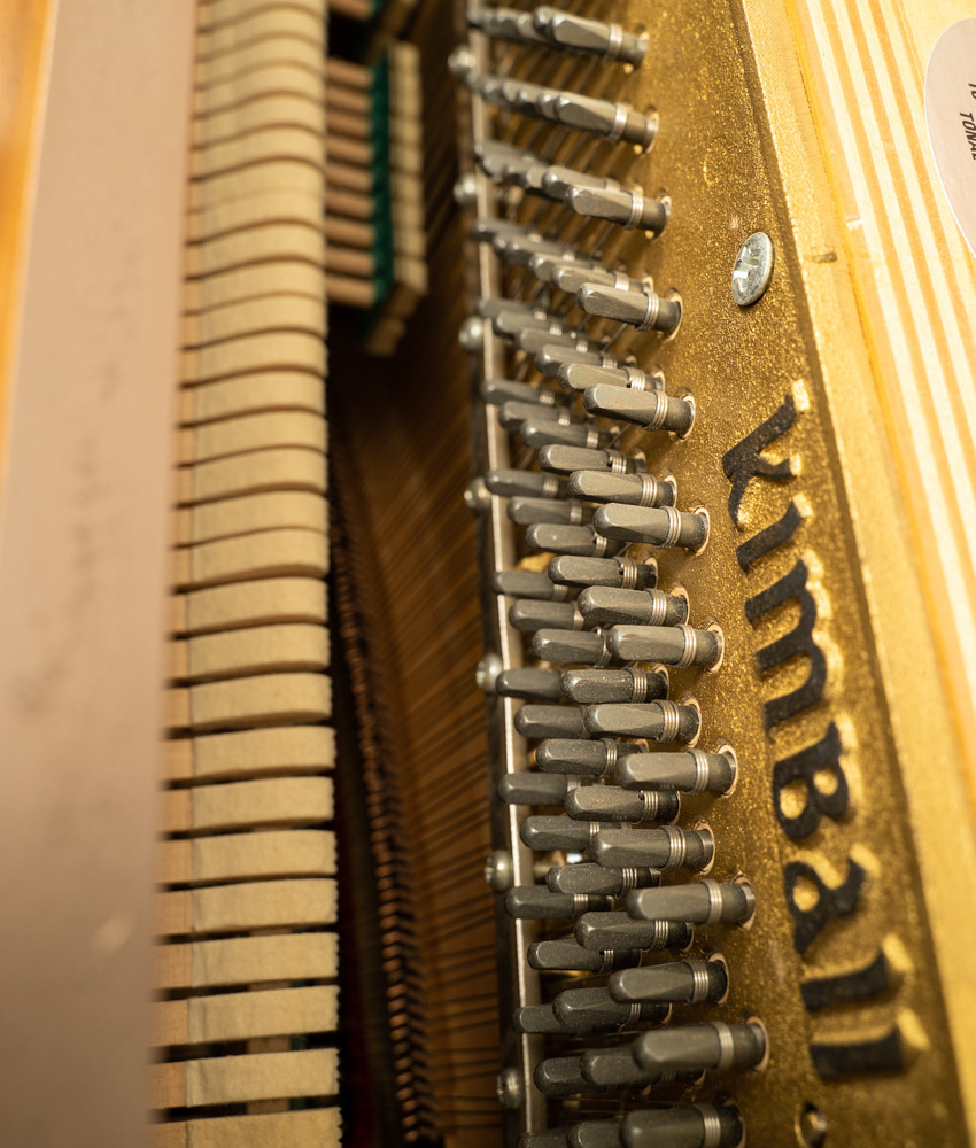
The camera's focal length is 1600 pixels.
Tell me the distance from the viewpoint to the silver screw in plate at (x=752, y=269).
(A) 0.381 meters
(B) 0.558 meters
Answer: A
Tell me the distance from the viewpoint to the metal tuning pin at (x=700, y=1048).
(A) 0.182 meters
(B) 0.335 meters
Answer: B
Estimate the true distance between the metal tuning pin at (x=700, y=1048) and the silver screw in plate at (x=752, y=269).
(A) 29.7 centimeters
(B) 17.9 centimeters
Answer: B
